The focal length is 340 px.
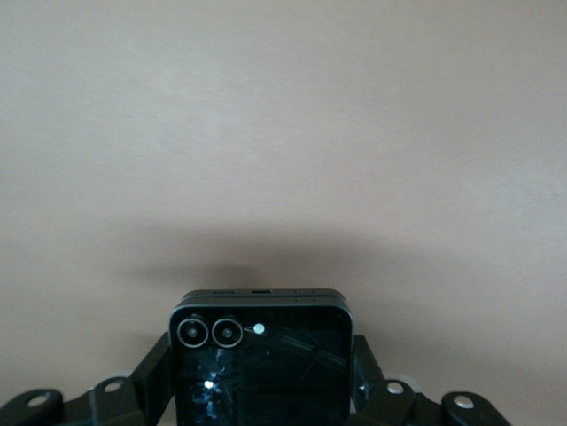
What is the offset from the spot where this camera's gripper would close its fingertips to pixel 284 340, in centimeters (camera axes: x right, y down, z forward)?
(1.0, -1.6, -3.5)

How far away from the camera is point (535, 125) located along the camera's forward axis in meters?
0.185

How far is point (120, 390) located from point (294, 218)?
0.106 metres

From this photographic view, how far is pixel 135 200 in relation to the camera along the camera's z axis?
0.172 metres

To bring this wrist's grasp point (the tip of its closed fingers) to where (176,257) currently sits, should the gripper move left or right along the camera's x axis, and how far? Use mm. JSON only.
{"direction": "left", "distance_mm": 46}

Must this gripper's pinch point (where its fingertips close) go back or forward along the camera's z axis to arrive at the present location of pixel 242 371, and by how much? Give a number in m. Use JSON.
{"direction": "back", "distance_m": 0.034}

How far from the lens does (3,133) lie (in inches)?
6.48

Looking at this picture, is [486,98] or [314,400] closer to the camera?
[314,400]

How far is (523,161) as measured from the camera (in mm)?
186

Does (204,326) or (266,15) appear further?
(266,15)

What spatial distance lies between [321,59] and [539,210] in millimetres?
146

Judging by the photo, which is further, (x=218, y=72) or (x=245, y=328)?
(x=218, y=72)

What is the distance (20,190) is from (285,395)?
0.518ft

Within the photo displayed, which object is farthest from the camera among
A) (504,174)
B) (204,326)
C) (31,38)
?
(504,174)

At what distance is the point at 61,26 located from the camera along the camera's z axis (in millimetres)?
163

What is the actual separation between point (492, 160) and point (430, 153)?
3.5 centimetres

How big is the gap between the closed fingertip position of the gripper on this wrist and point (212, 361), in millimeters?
39

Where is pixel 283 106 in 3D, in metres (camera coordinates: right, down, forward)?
(-0.002, -0.056, 0.174)

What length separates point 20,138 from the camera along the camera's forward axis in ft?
0.542

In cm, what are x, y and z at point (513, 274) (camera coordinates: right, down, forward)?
(12.8, 3.2, 19.1)

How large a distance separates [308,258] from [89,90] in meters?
0.137

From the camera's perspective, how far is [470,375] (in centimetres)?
19.5

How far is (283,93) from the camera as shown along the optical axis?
0.174 meters

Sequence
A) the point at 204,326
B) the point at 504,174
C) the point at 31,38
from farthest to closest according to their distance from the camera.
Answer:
1. the point at 504,174
2. the point at 31,38
3. the point at 204,326

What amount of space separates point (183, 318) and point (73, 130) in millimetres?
111

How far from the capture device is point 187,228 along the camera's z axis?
176 millimetres

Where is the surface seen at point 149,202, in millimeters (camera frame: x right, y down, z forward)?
(-69, -7, 173)
